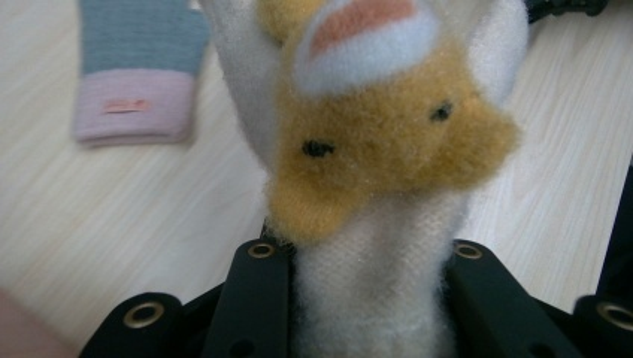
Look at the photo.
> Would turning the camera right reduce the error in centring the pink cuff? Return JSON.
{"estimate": "no"}
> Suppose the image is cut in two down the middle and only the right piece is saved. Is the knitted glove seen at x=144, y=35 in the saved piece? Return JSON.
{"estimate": "no"}
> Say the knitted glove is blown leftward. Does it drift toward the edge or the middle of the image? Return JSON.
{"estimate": "the edge"}
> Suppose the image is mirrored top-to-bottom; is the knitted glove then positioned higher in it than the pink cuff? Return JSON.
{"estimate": "no"}
